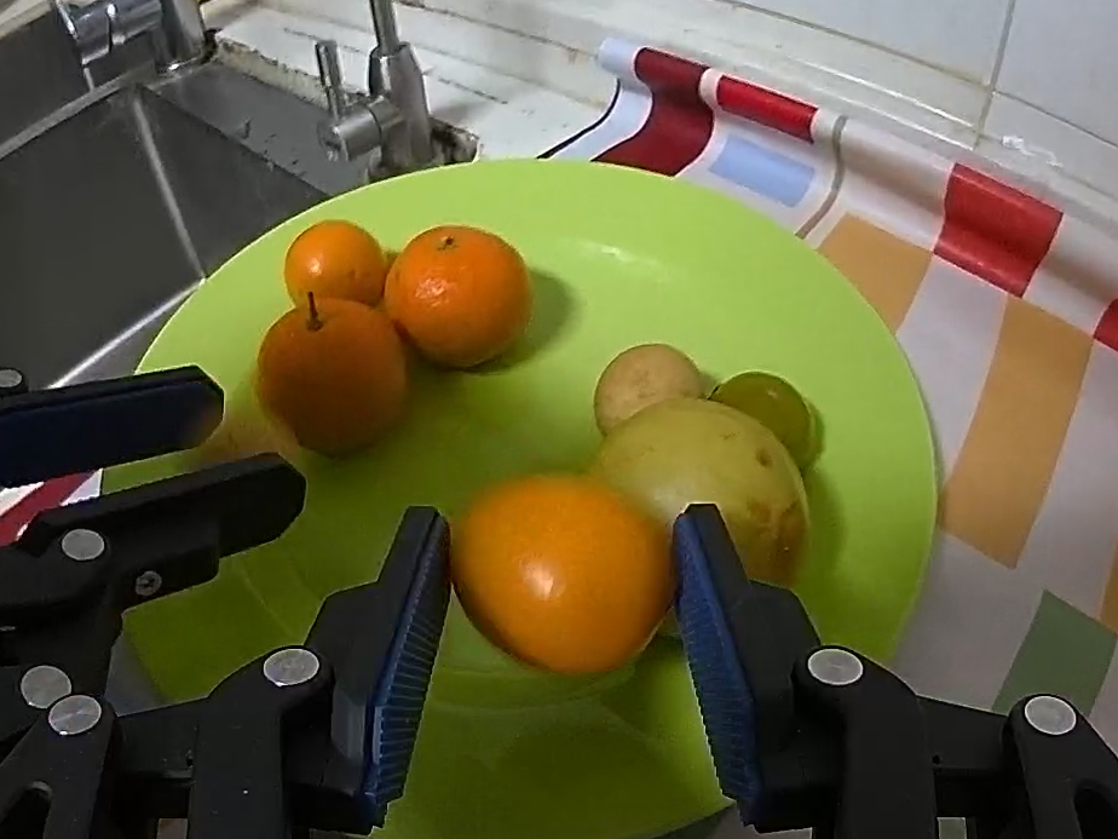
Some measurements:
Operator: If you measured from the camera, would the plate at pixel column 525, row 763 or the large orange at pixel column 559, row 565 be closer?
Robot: large orange
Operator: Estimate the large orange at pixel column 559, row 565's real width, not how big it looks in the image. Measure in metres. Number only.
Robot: 0.035
